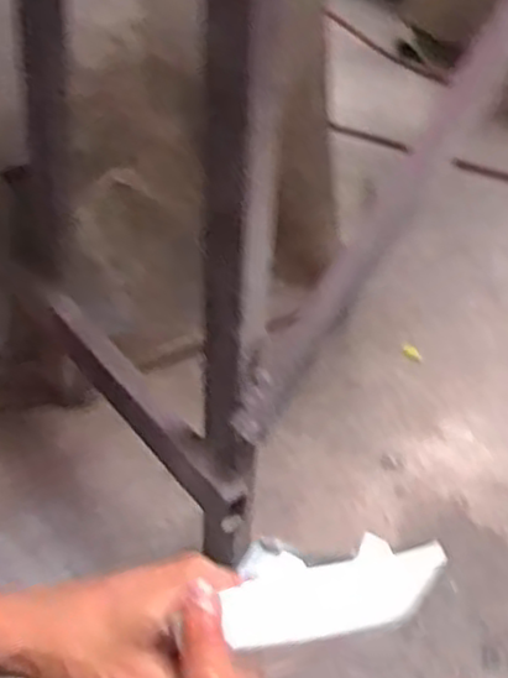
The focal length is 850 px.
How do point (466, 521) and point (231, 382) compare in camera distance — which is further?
point (466, 521)

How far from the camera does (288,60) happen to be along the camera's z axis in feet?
3.21

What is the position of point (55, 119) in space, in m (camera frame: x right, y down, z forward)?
(-0.204, -0.225, 0.881)

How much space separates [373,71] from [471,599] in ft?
4.27

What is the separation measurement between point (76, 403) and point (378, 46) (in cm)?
123.0

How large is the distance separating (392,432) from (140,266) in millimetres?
408

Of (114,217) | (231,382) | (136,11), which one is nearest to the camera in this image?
(231,382)

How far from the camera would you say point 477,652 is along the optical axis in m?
0.86

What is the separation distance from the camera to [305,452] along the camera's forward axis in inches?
41.51

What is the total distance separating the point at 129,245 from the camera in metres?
1.14

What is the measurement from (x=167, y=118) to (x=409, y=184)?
543 mm

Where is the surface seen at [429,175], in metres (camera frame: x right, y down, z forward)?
(0.318, -0.296, 1.531)

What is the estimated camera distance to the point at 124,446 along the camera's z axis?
1023 millimetres

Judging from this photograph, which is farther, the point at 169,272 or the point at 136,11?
the point at 169,272

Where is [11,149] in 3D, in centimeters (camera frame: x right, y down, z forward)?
(-25.7, -20.1, 91.1)

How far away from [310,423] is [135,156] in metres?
0.41

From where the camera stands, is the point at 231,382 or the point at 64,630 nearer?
the point at 64,630

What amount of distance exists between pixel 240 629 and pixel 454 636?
59.6 cm

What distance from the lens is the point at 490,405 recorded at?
114.8cm

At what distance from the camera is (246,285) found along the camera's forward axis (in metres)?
0.65

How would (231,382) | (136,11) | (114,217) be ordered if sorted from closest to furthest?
(231,382) → (136,11) → (114,217)

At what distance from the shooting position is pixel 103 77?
1046mm

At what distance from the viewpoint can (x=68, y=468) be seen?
3.328ft
